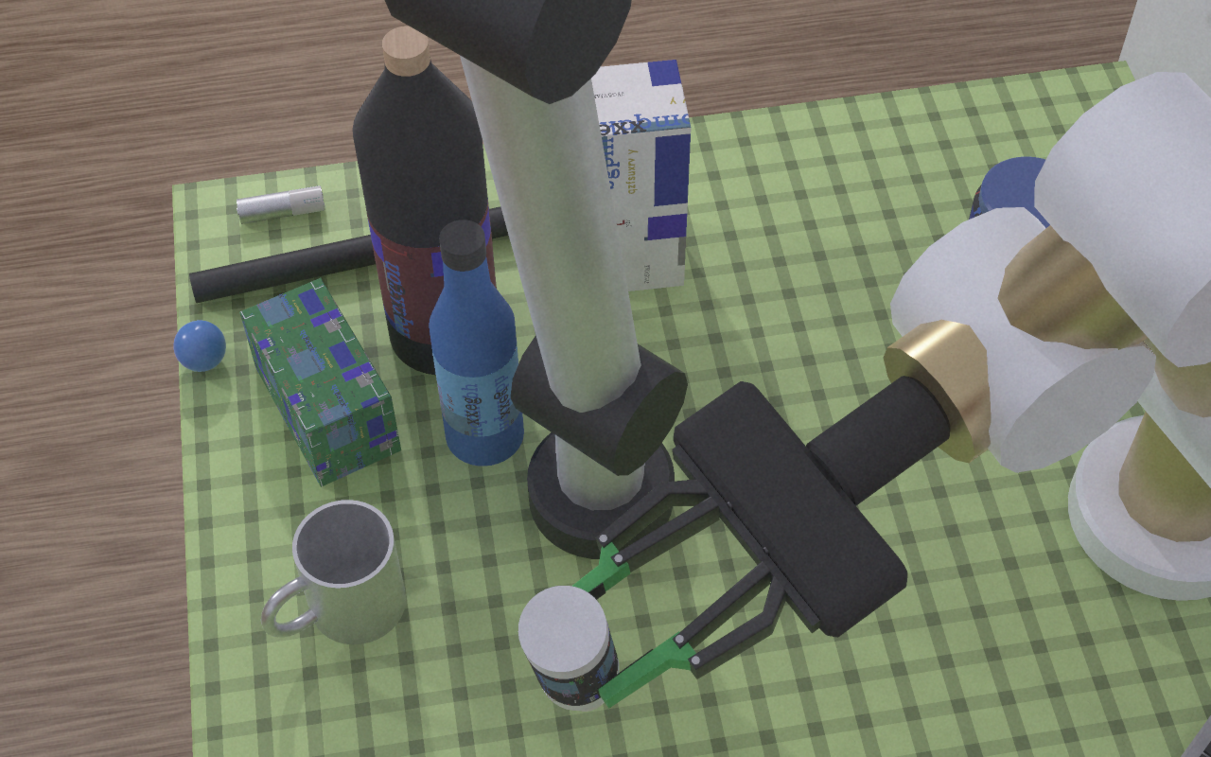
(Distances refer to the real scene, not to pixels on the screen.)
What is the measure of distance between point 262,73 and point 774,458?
70.66 inches

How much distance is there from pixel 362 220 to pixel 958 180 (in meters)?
0.501

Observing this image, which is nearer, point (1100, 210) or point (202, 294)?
point (1100, 210)

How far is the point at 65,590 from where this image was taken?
2.125 meters

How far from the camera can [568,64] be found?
0.829 metres

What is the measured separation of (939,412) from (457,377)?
0.369 meters

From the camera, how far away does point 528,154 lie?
0.904m

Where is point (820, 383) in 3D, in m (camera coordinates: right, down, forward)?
(0.167, 0.004, 1.366)

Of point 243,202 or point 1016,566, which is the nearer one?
point 1016,566

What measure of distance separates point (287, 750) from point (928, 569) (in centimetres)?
46.9

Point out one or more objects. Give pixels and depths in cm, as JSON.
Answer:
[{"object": "ball", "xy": [200, 345], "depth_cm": 134.8}, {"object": "bottle", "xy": [569, 646], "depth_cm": 93.2}]

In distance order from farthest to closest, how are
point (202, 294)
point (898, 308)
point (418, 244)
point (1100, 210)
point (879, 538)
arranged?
point (202, 294)
point (418, 244)
point (898, 308)
point (879, 538)
point (1100, 210)

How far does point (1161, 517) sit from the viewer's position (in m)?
1.227

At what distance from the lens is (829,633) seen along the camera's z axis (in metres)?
0.988

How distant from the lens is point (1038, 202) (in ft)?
3.186

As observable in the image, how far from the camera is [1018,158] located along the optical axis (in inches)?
53.09

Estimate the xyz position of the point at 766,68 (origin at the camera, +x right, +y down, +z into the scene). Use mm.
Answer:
(240, -461, 2626)

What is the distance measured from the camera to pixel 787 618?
124.9 centimetres
